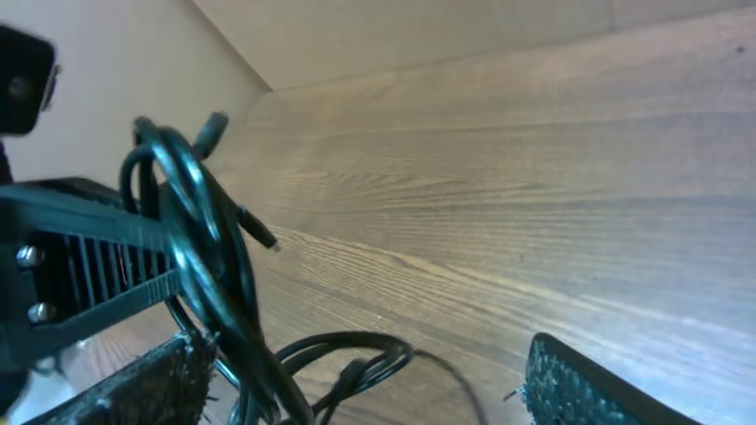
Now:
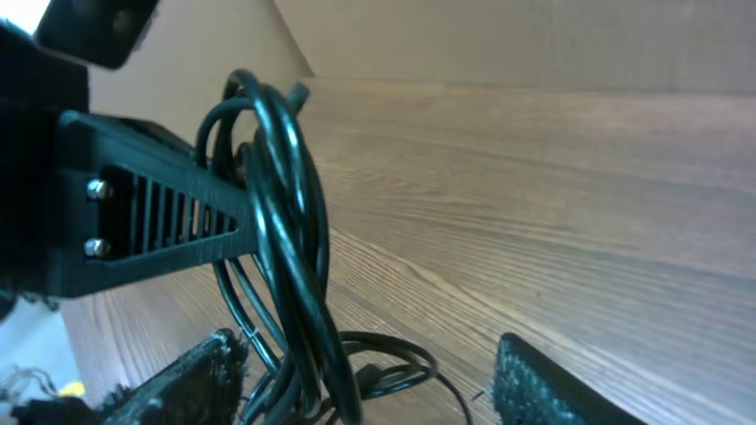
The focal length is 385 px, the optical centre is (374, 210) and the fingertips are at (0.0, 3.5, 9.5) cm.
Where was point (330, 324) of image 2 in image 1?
[258, 345]
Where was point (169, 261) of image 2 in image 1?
[119, 309]
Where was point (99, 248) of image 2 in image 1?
[43, 312]
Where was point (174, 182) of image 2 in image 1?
[105, 234]
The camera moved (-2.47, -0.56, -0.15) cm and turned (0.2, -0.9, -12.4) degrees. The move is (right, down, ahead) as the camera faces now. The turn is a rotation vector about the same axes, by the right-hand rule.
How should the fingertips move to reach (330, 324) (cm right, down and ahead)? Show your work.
Same point in image 1: (258, 345)
Lens distortion: small
Without the rotation = (258, 345) rotated by (-0.2, 0.9, 12.4) degrees = (238, 318)
Disparity in x = 238 - 330 = -92 px
Pixels from centre = 238 - 374 = -136 px
Depth = (focal length * move right - pixels from centre * move ahead) / disparity = (385 * (-2.47) - (-136) * (-0.15)) / (-92) = (-950.95 - 20.4) / (-92) = -971.35 / (-92) = 10.6 cm
Right of the camera = (x - centre x) * depth / focal length = (330 - 374) * 10.6 / 385 = -1.2 cm
Down from the camera = (y - centre y) * depth / focal length = (324 - 210) * 10.6 / 385 = 3.1 cm
From the fingertips = (right, down, depth) - fingertips = (-1.2, 3.1, 10.6) - (0.0, 3.5, 9.5) = (-1.2, -0.4, 1.1) cm
Would the fingertips close on that exact spot? maybe
